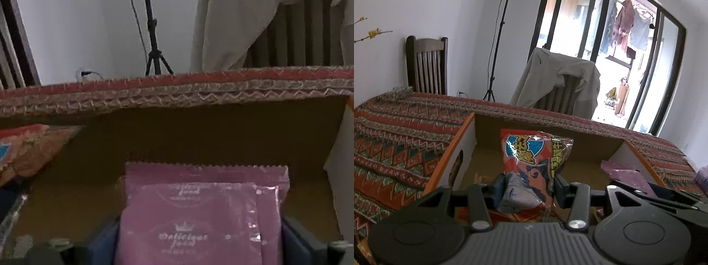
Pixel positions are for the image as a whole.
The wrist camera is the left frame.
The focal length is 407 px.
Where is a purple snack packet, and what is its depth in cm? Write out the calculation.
Position in the image: (200, 237)
Edge pixels: (116, 247), (282, 252)
Apparent size = √((282 − 116)² + (252 − 247)²) = 166 px
Real size ≈ 5.0 cm
Depth = focal length × real size / apparent size = 407 × 5.0 / 166 = 12.3 cm
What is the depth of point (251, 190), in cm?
13.6
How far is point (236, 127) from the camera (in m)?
0.306
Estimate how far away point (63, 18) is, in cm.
144.4
